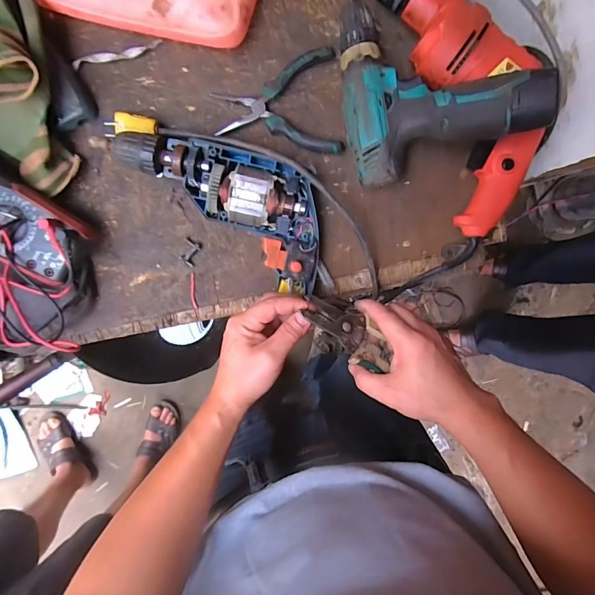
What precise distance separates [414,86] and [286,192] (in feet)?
0.558

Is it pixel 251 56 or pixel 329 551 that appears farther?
pixel 251 56

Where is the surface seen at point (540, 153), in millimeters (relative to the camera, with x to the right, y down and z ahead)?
(294, -174, 464)

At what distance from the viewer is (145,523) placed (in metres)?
0.315

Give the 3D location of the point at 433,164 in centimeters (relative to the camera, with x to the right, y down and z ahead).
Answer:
(16.2, -15.9, 45.6)

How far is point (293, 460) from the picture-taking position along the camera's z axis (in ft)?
1.361

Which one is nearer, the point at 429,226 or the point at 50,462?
the point at 429,226

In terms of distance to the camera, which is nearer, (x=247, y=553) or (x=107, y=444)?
(x=247, y=553)

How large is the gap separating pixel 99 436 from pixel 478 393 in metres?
1.293

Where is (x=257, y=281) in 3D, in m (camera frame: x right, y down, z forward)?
(-0.048, -0.020, 0.465)

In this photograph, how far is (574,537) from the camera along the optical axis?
0.308m

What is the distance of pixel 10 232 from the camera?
0.396 m

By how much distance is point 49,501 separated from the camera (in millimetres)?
1049

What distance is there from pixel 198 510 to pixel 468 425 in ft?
0.830

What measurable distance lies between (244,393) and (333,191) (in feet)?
0.831

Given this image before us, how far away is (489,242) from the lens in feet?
1.542

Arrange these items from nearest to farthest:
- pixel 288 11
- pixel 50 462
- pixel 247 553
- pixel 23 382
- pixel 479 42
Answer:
pixel 247 553 < pixel 479 42 < pixel 288 11 < pixel 23 382 < pixel 50 462

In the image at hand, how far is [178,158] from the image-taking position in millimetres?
398

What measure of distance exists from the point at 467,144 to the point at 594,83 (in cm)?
12.4

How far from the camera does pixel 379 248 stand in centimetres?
46.8

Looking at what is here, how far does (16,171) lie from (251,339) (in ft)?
1.052

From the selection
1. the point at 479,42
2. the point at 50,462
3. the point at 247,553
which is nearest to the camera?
the point at 247,553

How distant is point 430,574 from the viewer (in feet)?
0.919
